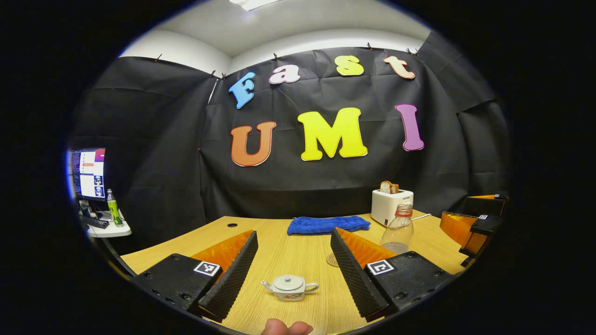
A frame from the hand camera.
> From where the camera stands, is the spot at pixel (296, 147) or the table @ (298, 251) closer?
The closer one is the table @ (298, 251).
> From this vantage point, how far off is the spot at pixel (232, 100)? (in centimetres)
Around 90.4 cm.
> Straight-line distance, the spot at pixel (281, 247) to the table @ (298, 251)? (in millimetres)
61 mm or so.
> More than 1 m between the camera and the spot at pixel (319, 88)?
Nope
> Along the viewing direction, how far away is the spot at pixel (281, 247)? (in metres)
I'd estimate 0.423 m.
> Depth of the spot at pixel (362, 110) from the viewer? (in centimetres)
Around 66.3 cm.
